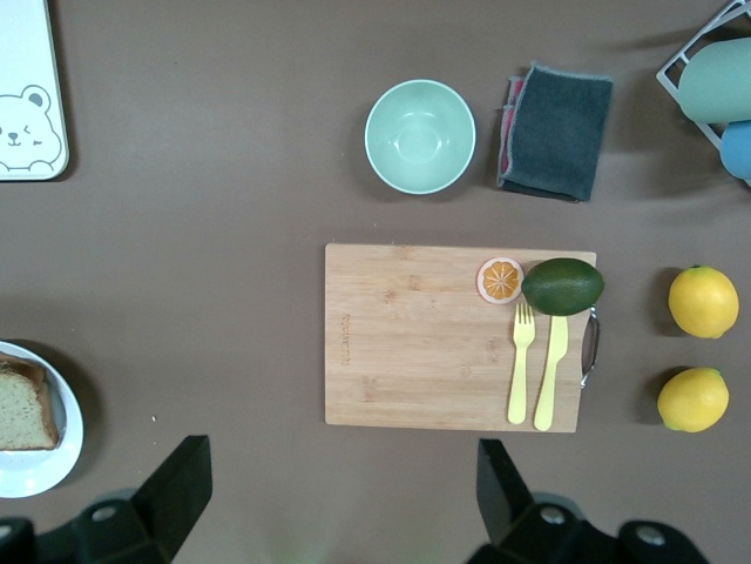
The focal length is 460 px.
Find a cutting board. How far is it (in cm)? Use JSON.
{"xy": [420, 351], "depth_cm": 57.3}
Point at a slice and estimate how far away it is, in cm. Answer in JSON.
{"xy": [501, 275], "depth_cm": 54.7}
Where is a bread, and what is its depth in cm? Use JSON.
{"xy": [27, 423], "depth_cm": 57.5}
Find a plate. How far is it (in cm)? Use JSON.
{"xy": [29, 472], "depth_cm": 62.0}
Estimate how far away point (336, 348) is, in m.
0.577
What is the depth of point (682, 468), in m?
0.603
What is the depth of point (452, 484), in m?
0.620
